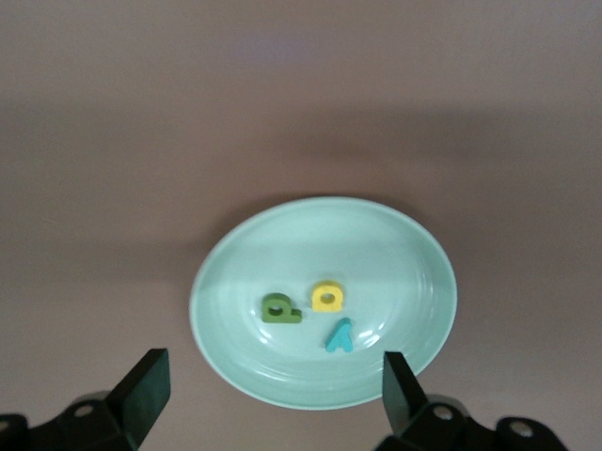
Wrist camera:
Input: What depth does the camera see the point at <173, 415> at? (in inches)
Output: Approximately 13.7 inches.
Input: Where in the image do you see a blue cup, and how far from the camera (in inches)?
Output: Not in the image.
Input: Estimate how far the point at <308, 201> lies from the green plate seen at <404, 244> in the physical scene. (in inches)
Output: Approximately 3.3 inches.
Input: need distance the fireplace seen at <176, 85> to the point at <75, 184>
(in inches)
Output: Can't see any fireplace.
